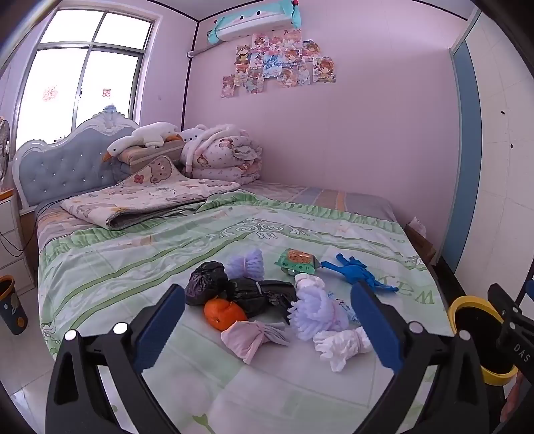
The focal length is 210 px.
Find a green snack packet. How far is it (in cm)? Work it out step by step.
Position in the image: (296, 262)
Endpoints: (289, 274), (307, 253)
Apparent size = sqrt((307 - 289)^2 + (274 - 253)^2) = 28 px
Real size: about 5.6 cm
Depth = focal length * real size / apparent size = 210 * 5.6 / 28 = 42.0 cm
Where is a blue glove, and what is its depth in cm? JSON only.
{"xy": [357, 272], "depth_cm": 36.0}
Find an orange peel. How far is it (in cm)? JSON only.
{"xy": [223, 314], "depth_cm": 24.4}
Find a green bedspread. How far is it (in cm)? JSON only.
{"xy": [133, 267], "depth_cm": 35.7}
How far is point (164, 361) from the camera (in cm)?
17.5
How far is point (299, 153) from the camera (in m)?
1.730
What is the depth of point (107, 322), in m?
0.201
